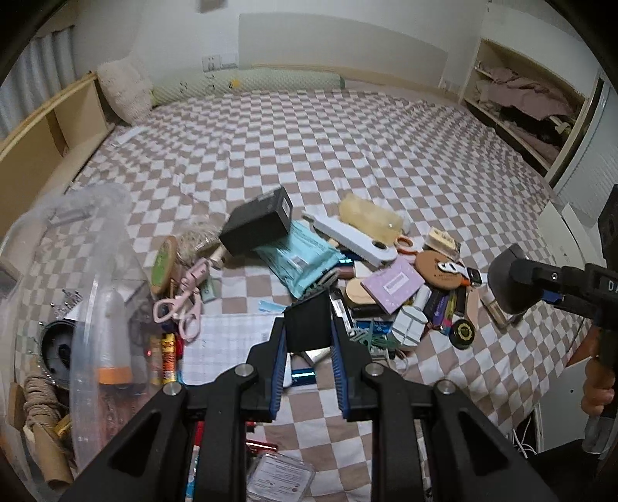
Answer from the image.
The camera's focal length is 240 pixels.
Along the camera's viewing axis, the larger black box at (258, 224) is 32 cm out.
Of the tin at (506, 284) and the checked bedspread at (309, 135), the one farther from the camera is the checked bedspread.
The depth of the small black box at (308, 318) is 11 cm.
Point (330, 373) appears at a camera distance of 29 cm.
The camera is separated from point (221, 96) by 77 cm.
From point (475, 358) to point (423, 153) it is 61 cm.
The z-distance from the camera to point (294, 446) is 23 cm.
